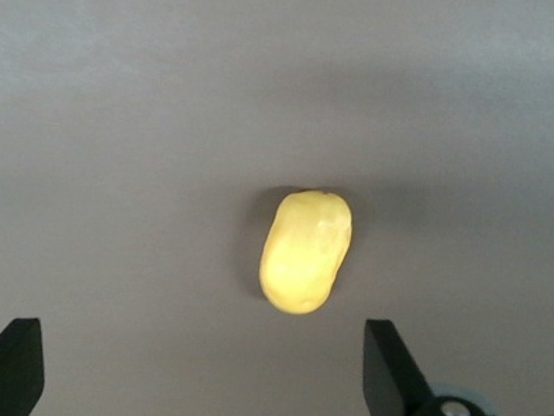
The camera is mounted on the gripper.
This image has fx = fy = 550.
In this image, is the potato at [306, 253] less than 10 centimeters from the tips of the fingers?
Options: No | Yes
No
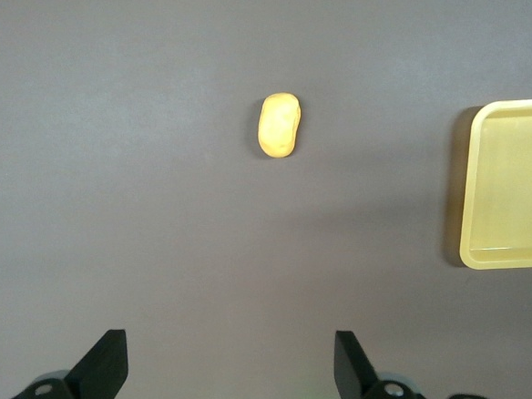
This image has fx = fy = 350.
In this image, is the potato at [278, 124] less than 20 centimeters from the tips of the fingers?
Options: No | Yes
No
